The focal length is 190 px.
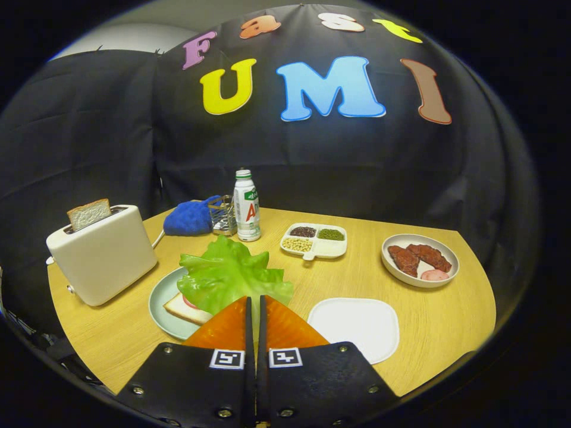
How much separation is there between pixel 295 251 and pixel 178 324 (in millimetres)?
301

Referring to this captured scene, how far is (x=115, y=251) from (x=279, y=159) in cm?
61.0

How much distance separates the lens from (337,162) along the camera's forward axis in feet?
2.010

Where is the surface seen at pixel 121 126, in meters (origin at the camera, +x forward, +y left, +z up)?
(0.695, 0.896, 0.602)

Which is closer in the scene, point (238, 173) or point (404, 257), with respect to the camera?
point (404, 257)

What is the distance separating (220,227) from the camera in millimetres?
548

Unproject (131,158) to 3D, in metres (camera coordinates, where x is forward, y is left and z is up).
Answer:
(0.821, 0.871, 0.390)

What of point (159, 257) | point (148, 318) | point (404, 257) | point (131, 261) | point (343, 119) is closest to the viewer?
point (148, 318)

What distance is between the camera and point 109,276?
0.226 metres

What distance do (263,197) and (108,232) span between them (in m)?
0.587

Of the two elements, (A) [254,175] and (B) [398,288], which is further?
(A) [254,175]

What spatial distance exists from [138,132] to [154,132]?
0.107 m

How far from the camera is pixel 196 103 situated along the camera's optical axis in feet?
2.395

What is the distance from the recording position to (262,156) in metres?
0.714

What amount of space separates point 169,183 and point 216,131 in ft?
1.603

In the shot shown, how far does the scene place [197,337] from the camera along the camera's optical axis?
71mm

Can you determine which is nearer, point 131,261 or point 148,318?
point 148,318

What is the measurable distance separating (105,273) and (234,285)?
0.938ft

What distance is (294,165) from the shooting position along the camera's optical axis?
26.57 inches

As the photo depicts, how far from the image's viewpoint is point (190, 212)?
0.549 meters

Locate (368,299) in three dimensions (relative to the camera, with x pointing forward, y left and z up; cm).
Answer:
(28.0, -14.7, -16.3)

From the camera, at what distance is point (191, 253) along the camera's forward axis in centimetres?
43.6

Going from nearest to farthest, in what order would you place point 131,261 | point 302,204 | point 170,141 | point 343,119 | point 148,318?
point 148,318 < point 131,261 < point 343,119 < point 302,204 < point 170,141
